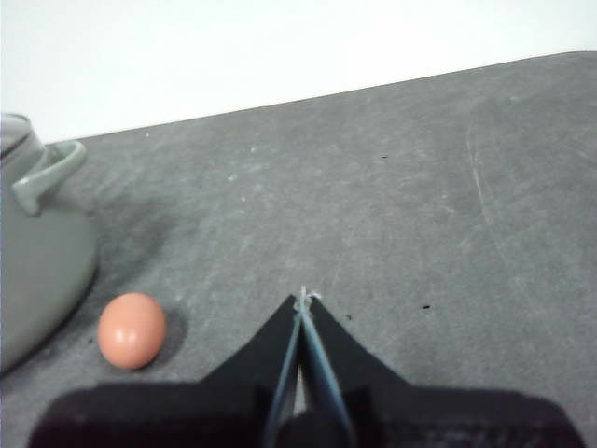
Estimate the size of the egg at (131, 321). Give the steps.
Actual size ≈ 5.2 cm
Edges: (131, 292), (131, 369)
Size in the image = 369 − 292 = 77 px
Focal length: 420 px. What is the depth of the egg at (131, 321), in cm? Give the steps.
Depth = focal length × actual size / size in the image = 420 × 5.2 / 77 = 28.4 cm
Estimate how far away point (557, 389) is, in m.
0.22
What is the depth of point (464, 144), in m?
0.48
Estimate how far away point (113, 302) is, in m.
0.29
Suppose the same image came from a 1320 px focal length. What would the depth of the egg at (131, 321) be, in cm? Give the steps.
Depth = focal length × actual size / size in the image = 1320 × 5.2 / 77 = 89.1 cm
